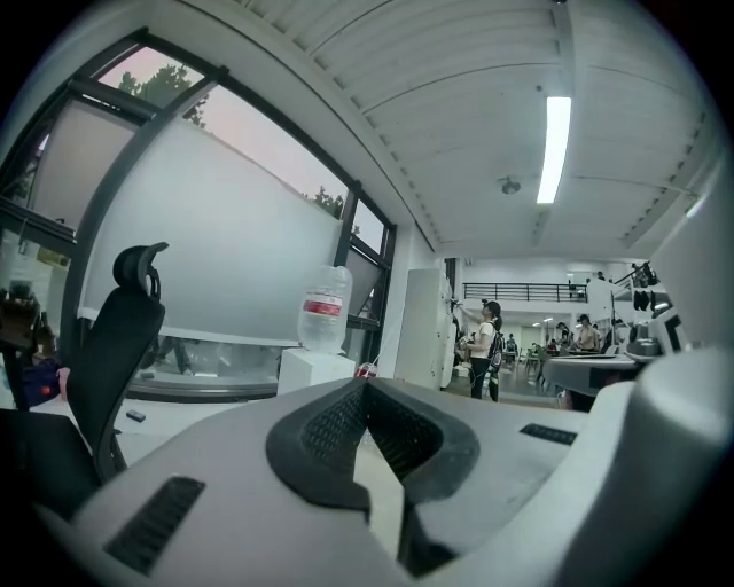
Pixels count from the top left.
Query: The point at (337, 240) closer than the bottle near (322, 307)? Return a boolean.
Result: false
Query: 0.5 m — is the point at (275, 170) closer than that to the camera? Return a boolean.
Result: false
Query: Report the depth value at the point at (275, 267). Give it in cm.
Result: approx. 114.8 cm
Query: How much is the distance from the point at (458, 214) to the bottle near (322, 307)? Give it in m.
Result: approx. 2.558 m
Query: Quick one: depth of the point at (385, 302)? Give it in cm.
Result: approx. 225.0 cm
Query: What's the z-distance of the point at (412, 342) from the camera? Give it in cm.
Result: approx. 192.5 cm
